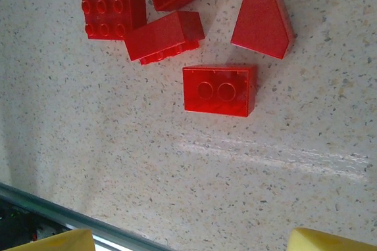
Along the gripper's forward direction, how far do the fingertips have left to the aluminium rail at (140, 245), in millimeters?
175
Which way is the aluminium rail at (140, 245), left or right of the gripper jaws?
left
